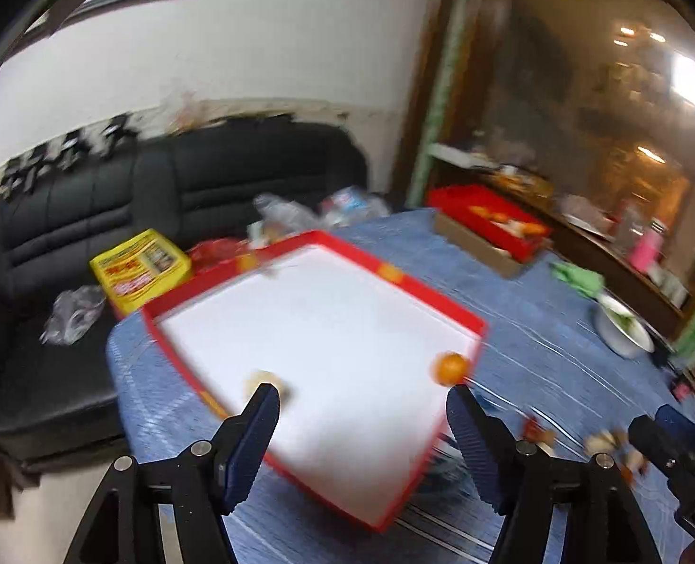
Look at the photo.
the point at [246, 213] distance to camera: 105.8 centimeters
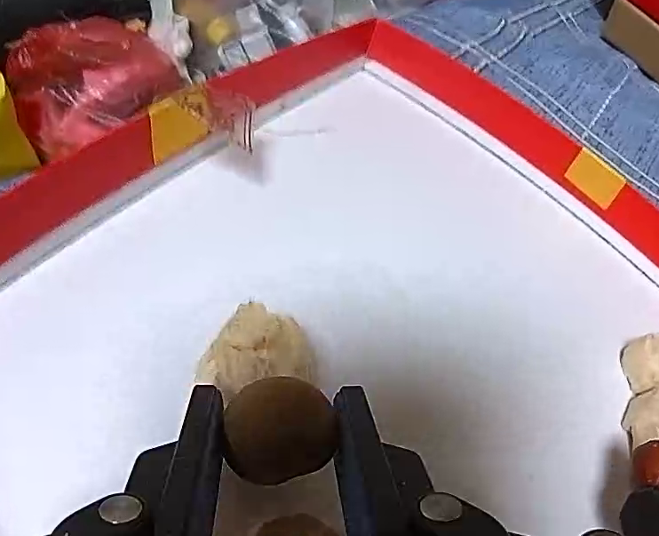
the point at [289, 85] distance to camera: 21.0 centimeters
